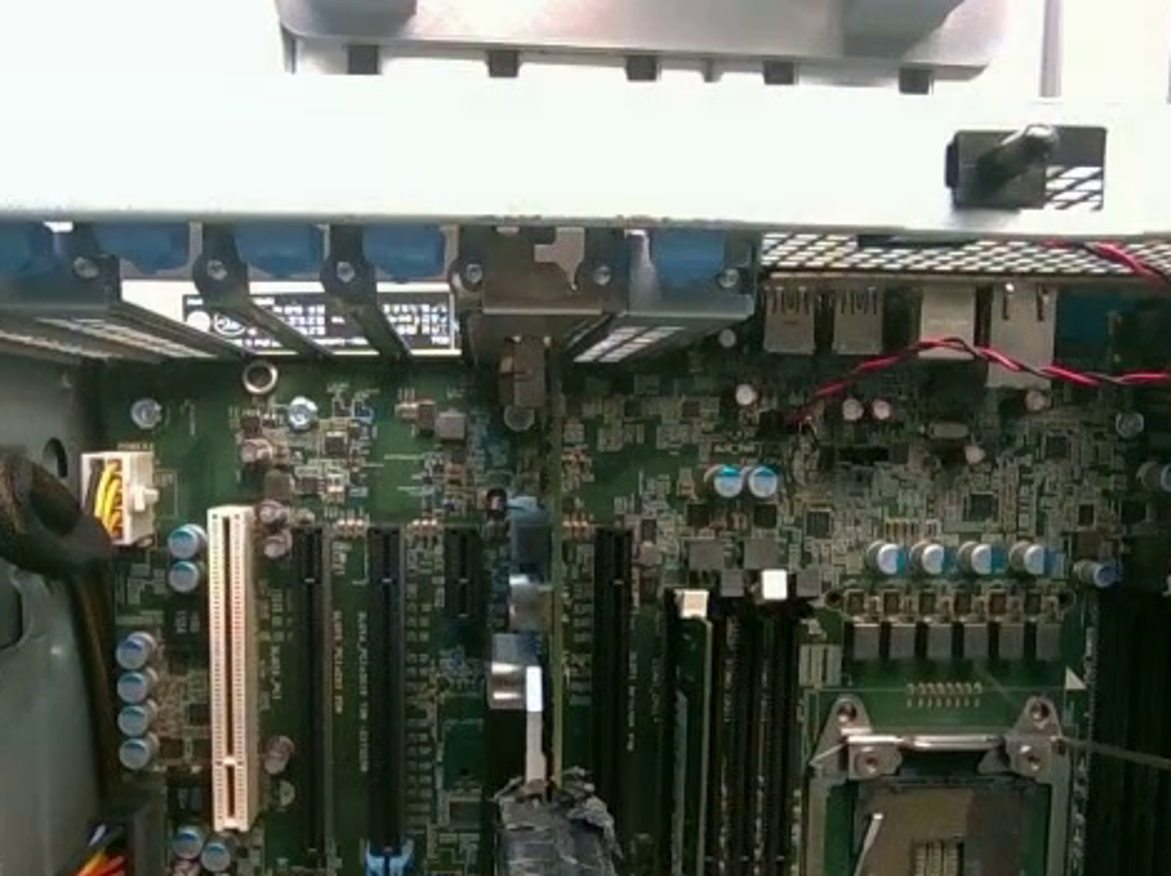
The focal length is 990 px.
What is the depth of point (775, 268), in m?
0.23
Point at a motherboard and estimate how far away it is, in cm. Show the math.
Position in the image: (772, 625)
Opposite edges: (117, 662), (1093, 657)
Span in pixels = sqrt((1093 - 117)^2 + (662 - 657)^2) = 976 px
Real span: about 27.2 cm
Depth = focal length * real span / span in pixels = 990 * 27.2 / 976 = 27.6 cm
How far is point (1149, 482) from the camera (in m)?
0.27
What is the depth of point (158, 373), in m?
0.26
